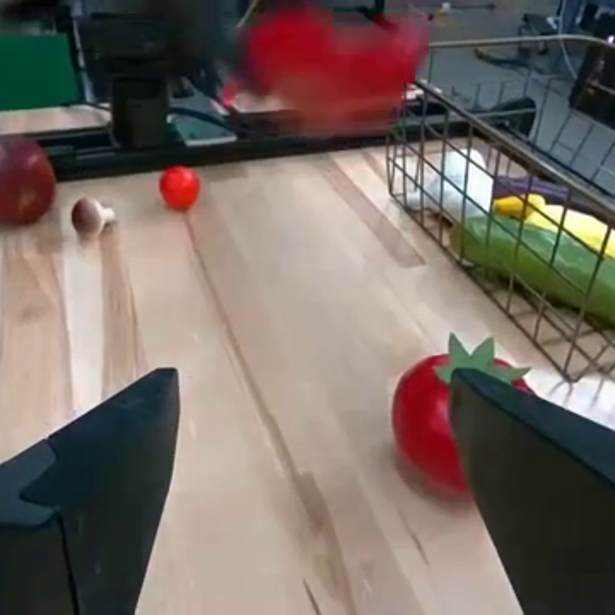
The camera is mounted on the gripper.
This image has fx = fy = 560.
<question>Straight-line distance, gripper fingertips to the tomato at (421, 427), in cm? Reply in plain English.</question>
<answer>The tomato at (421, 427) sits 15.3 centimetres from the gripper's fingertips.</answer>
